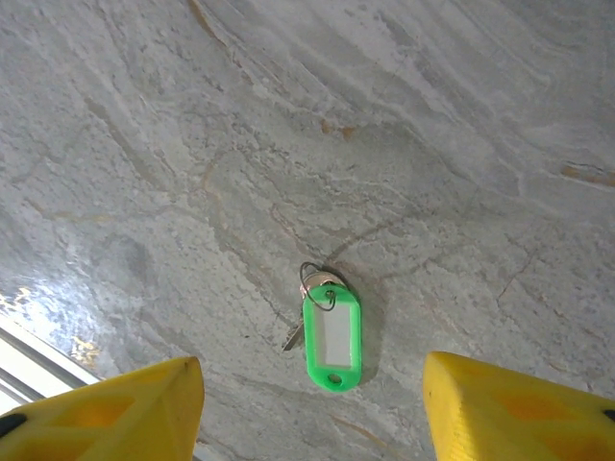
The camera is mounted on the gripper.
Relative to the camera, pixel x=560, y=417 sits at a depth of 6.3cm.
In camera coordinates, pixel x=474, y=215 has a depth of 12.1cm.
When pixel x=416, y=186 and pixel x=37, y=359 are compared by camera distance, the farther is pixel x=37, y=359.
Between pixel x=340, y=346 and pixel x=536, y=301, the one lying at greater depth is pixel x=340, y=346.
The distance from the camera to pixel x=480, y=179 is 11.7cm.
